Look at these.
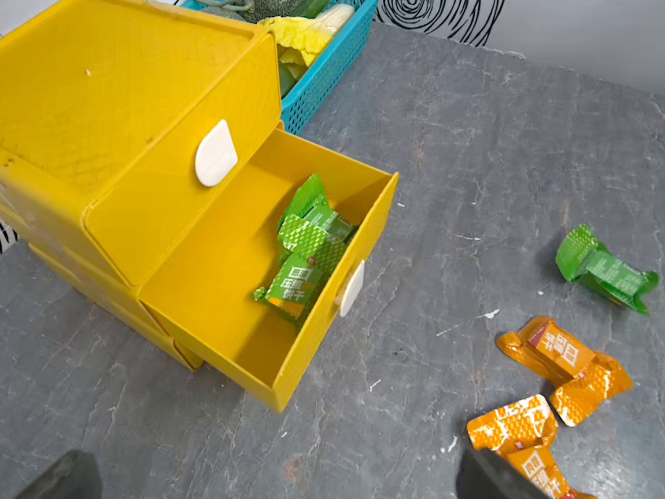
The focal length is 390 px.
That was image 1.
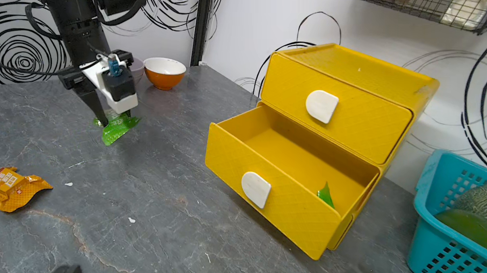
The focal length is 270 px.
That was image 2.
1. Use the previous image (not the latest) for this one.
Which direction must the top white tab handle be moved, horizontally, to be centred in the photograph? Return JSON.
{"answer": "right"}
